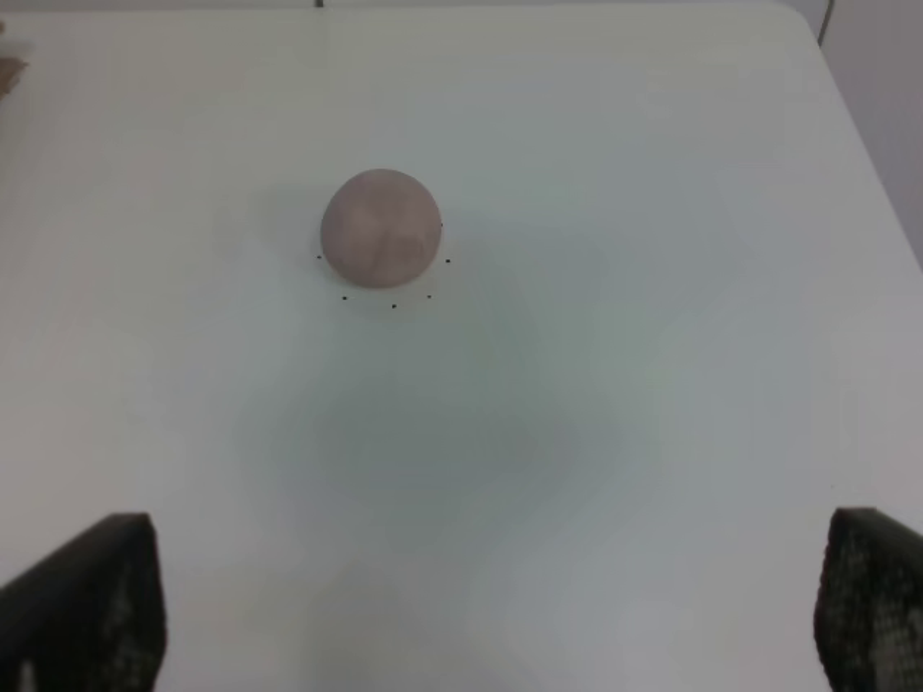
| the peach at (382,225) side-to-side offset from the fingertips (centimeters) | left by 4 |
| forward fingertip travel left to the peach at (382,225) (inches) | 14 |
